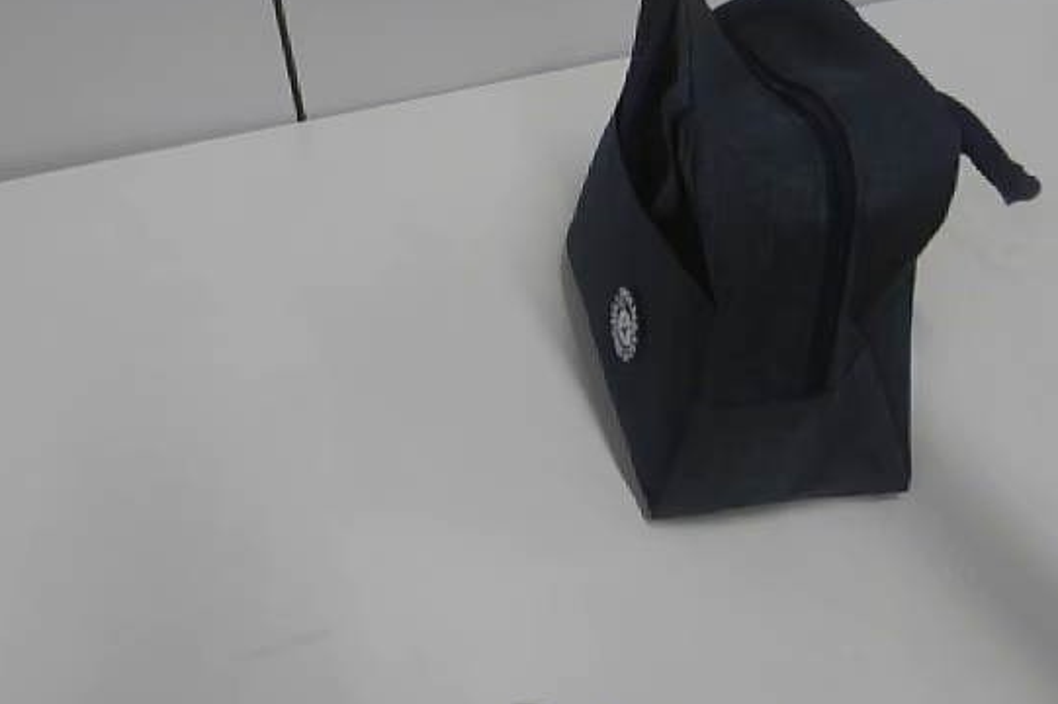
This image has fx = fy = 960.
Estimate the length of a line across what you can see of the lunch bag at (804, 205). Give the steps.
Actual span ≈ 20.3 cm
Edges: (706, 515), (864, 21)
Apparent span = √((864 - 706)² + (515 - 21)²) = 519 px
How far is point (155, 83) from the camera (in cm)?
60.2
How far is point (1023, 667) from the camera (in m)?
0.350
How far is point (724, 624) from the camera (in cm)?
36.6
